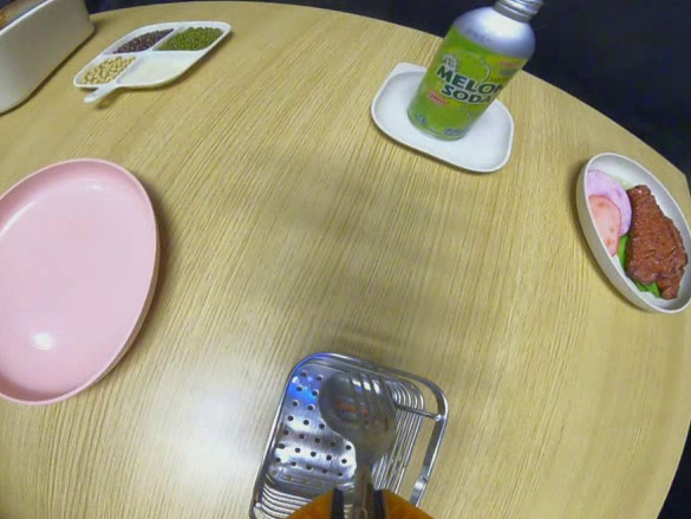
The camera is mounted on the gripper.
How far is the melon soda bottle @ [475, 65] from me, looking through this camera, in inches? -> 9.0 inches.
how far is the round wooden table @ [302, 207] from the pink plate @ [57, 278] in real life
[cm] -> 20.4 centimetres.
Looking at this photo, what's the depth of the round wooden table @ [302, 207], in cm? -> 29.6 centimetres.
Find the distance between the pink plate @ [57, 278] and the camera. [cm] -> 24.1 centimetres.
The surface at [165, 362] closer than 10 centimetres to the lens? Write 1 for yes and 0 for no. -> 0
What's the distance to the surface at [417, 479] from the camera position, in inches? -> 9.0 inches.
